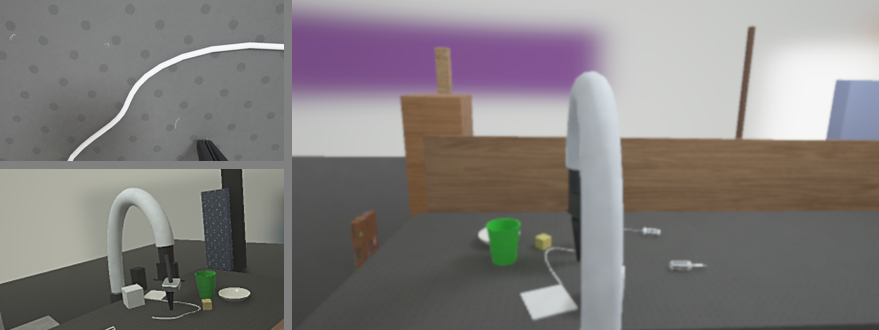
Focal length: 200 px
> Give me the depth of point (39, 23).
11.4 centimetres
> What's the 3D distance point (89, 13) to point (41, 76)?
4.9 centimetres
> Is point (188, 3) less than 8 centimetres away from where the picture was taken?
no
> How far from the camera would you say point (182, 63) is?
12.3 centimetres
